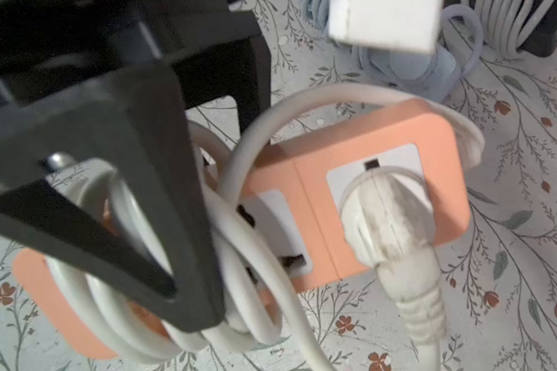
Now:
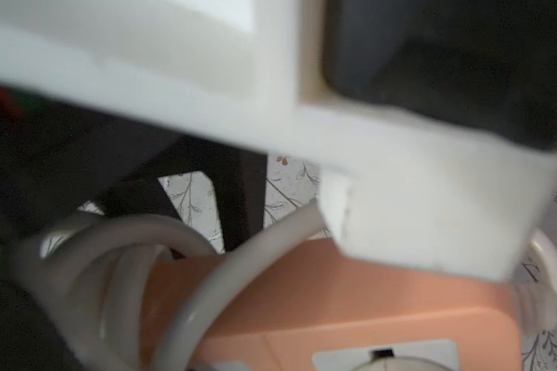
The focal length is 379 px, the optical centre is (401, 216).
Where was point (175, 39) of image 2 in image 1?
out of view
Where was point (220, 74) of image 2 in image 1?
out of view
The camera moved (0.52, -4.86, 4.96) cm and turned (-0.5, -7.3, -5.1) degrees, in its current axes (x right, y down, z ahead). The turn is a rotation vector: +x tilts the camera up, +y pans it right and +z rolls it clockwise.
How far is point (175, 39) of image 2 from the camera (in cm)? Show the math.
Match in image 1: out of view, so can't triangulate
Estimated depth: about 4.0 cm
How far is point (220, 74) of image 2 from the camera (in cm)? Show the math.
Match in image 1: out of view, so can't triangulate
Estimated depth: about 4.0 cm
